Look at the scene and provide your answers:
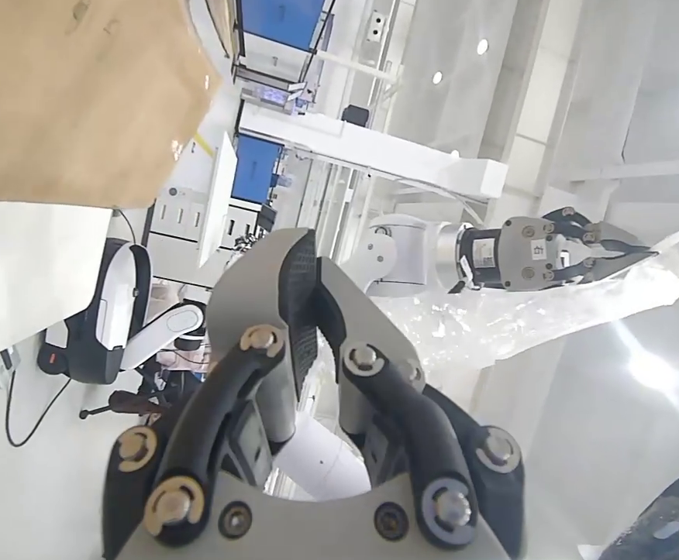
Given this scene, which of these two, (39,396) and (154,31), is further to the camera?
(39,396)

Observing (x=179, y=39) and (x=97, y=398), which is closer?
(x=179, y=39)

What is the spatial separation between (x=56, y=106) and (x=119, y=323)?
1.85 meters

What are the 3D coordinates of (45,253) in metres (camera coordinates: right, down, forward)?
(-0.372, -0.032, 0.433)

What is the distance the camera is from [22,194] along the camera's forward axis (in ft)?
0.39

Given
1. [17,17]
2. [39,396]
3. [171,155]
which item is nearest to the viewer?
[17,17]

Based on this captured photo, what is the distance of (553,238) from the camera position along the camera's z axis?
35.3 centimetres

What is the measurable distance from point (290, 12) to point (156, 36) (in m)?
4.63

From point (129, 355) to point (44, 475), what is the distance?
2.789 ft

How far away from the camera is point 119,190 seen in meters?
0.20

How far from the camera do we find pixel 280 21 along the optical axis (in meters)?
3.99

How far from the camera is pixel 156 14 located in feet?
0.47

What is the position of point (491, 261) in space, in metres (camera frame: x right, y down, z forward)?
(0.151, -0.019, 0.378)

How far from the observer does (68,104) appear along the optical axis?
0.12m

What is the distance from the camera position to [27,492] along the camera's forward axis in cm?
169.9

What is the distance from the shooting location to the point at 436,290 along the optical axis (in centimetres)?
41.3

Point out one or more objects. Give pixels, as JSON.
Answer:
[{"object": "film", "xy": [546, 316]}]

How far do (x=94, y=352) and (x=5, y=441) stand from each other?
50.6cm
